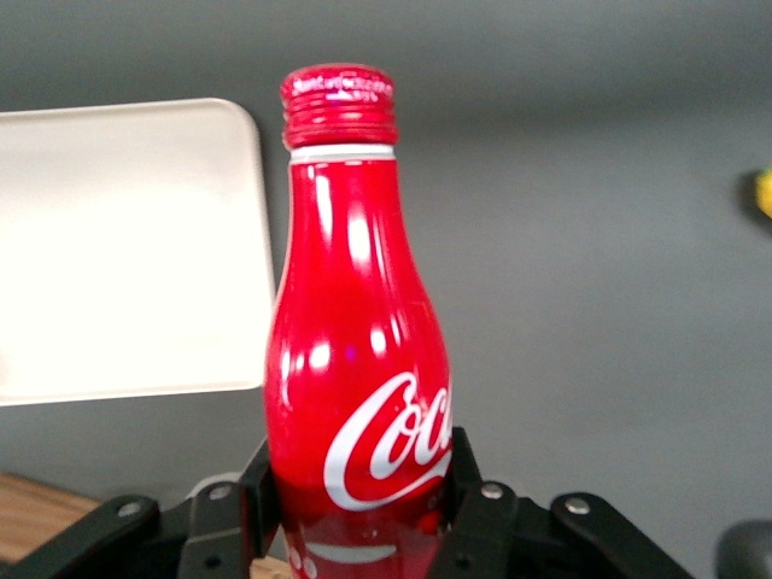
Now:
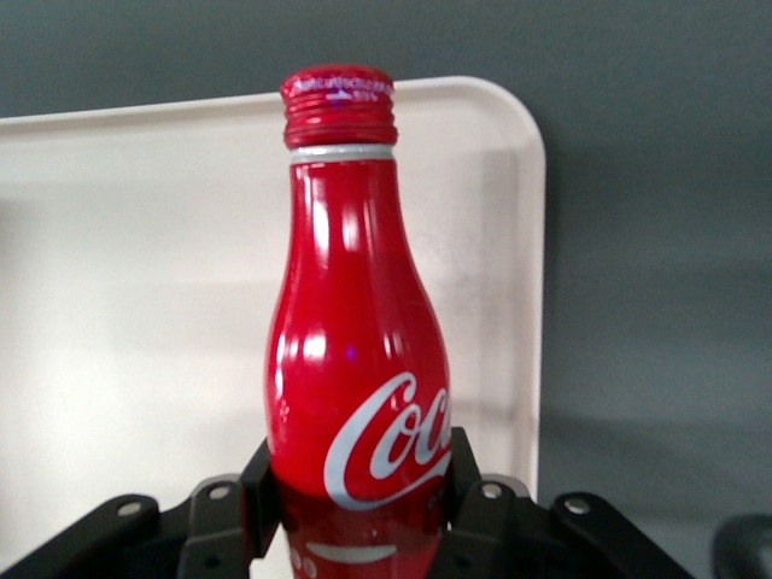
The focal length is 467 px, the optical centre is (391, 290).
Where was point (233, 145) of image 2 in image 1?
[116, 132]
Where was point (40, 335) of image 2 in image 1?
[2, 241]
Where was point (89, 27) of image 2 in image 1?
[20, 65]
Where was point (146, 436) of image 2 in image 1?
[78, 289]
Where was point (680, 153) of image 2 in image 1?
hidden
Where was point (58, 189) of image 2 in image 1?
[7, 156]
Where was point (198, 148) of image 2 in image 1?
[96, 134]
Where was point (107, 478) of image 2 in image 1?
[55, 317]
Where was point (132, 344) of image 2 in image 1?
[65, 240]
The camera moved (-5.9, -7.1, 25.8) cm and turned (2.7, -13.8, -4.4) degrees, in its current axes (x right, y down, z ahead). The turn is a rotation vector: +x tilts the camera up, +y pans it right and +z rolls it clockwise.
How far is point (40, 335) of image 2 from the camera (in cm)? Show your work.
Match in image 1: (2, 241)
Lens distortion: small
Corrected for the turn = (2, 241) rotated by (-2.7, 13.8, 4.4) degrees = (168, 247)
Parallax in x = 168 - 40 = 128 px
Pixels from centre = 168 - 391 = -223 px
Depth = (focal length * move right - pixels from centre * move ahead) / parallax = (467 * (-5.9) - (-223) * 25.8) / 128 = (-2755.3 - (-5753.4)) / 128 = 2998.1 / 128 = 23.4 cm
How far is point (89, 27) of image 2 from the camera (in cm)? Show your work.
Match in image 1: (20, 65)
Lens distortion: small
Corrected for the turn = (20, 65) rotated by (-2.7, 13.8, 4.4) degrees = (195, 100)
Parallax in x = 195 - 89 = 106 px
Pixels from centre = 195 - 391 = -196 px
Depth = (focal length * move right - pixels from centre * move ahead) / parallax = (467 * (-5.9) - (-196) * 25.8) / 106 = (-2755.3 - (-5056.8)) / 106 = 2301.5 / 106 = 21.7 cm
